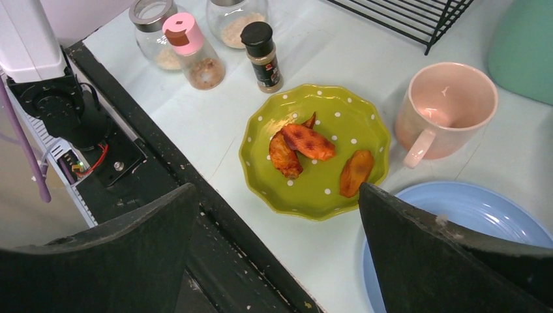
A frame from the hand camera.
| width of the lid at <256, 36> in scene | 0.038m |
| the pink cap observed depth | 0.373m |
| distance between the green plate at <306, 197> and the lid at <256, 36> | 0.212m |
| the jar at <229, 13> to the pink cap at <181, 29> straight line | 0.081m |
